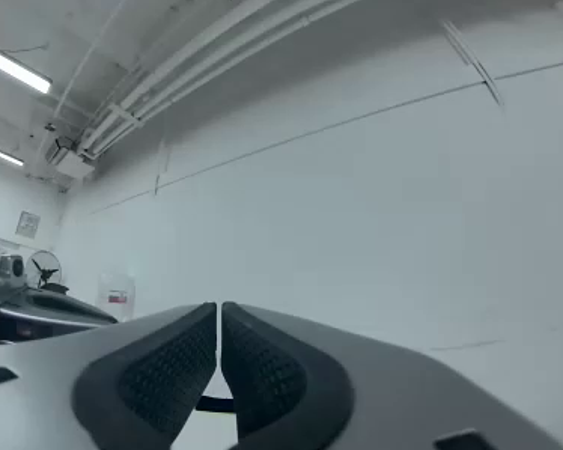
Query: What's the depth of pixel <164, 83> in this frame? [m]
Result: ~1.347 metres.
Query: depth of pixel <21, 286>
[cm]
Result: ~12.9 centimetres.
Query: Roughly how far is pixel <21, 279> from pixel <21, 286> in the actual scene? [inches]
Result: ~0.3 inches.
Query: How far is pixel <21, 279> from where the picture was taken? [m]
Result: ~0.131 metres.
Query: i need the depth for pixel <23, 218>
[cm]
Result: ~279.1 centimetres.
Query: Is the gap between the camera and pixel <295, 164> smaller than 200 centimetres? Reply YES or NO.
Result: YES.
